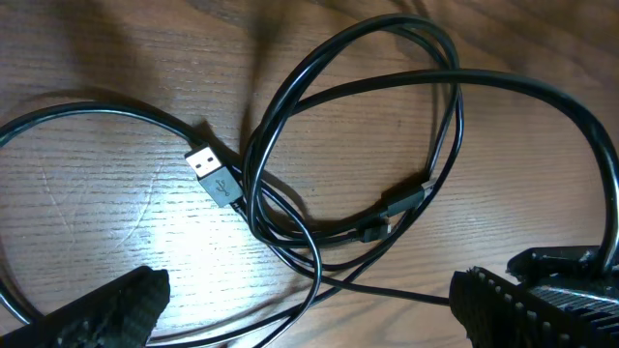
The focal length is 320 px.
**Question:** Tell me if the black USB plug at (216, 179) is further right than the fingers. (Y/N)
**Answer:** N.

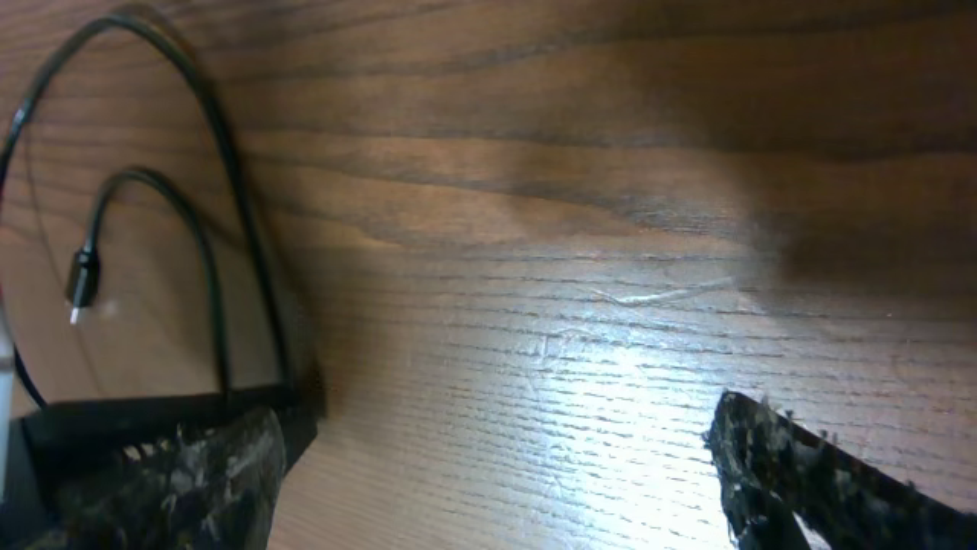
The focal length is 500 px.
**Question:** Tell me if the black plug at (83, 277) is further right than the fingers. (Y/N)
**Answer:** N.

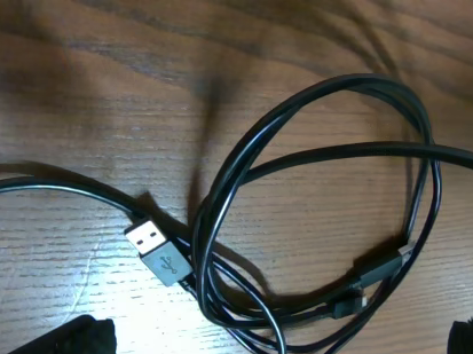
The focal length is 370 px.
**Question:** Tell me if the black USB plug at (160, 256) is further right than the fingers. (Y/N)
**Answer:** N.

